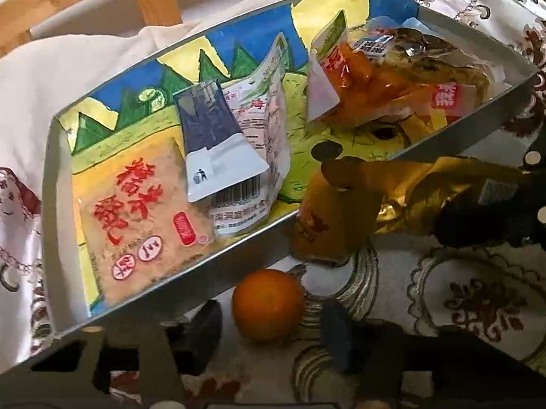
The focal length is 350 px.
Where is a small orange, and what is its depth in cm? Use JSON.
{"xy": [268, 304], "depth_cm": 14.9}
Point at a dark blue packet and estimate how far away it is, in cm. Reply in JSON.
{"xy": [212, 141], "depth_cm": 20.8}
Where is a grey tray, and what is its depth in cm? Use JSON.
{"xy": [221, 262], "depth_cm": 15.7}
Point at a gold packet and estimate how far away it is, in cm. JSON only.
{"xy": [363, 198], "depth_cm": 13.8}
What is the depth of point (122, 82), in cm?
30.9
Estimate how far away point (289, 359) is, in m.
0.148
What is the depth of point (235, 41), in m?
0.323
